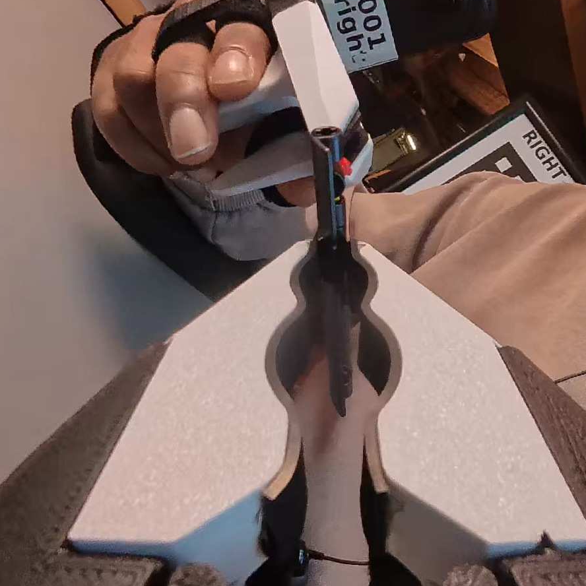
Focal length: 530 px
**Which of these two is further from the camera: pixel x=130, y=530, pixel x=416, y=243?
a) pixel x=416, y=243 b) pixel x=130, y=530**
a) pixel x=416, y=243

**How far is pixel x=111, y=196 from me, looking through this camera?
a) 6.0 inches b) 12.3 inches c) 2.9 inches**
b) 12.3 inches

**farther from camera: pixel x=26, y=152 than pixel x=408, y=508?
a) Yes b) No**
a) Yes

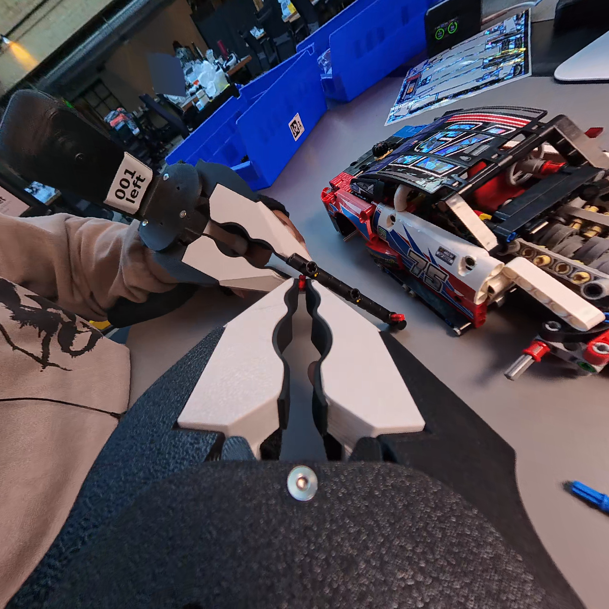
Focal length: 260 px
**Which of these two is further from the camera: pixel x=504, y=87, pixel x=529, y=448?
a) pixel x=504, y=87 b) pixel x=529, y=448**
a) pixel x=504, y=87

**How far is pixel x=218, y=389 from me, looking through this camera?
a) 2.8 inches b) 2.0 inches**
a) 2.8 inches

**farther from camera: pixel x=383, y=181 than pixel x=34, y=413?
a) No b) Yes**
a) No

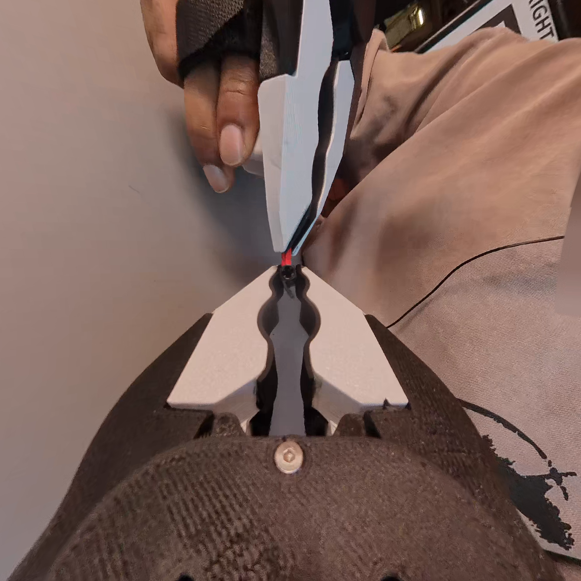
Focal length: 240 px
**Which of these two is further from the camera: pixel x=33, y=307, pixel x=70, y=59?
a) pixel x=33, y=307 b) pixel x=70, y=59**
b) pixel x=70, y=59

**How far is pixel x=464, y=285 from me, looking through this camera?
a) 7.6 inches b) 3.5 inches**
a) 7.6 inches

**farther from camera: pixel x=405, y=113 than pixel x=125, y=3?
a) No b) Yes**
b) Yes

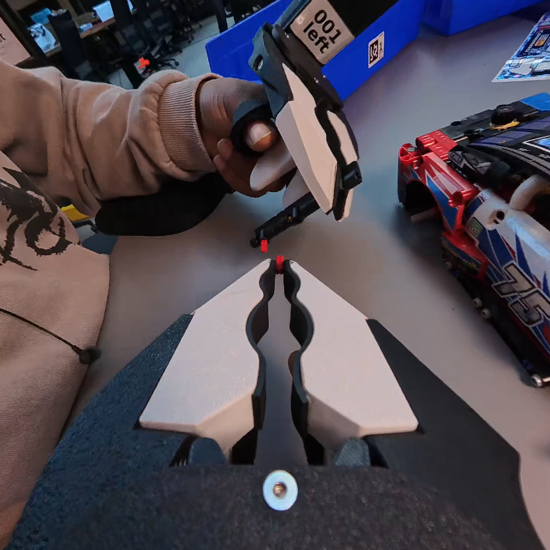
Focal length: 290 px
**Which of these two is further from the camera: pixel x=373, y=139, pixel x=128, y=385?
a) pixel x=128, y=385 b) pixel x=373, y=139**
b) pixel x=373, y=139

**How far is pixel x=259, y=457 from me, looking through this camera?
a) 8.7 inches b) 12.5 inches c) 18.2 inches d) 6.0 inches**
d) 6.0 inches

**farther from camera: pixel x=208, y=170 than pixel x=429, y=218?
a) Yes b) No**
a) Yes

